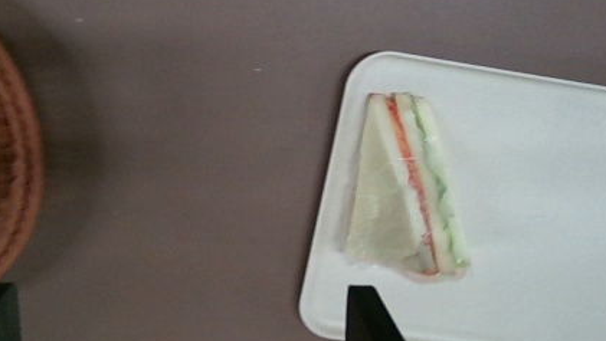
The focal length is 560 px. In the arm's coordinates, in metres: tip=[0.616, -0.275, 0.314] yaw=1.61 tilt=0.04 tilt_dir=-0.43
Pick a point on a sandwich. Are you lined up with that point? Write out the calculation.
Sandwich: pixel (405, 228)
Where the gripper would land: (218, 102)
Gap right in the picture: about 0.149 m
Gap up in the picture: about -0.097 m
Picture right, in the arm's axes = (cos(yaw), sin(yaw)) = (cos(1.61), sin(1.61)) = (-0.039, 0.999)
Picture up, in the arm's axes = (-sin(yaw), cos(yaw)) = (-0.999, -0.039)
Move = gap right * picture right + gap up * picture up = 0.149 * (-0.039, 0.999) + (-0.097) * (-0.999, -0.039) = (0.091, 0.153) m
Target = tip + move = (0.616, -0.275) + (0.091, 0.153) = (0.707, -0.122) m
Distance to move = sqrt(0.091^2 + 0.153^2) = 0.178 m
Lined up (within 0.02 m)? 0.178 >= 0.02, so no
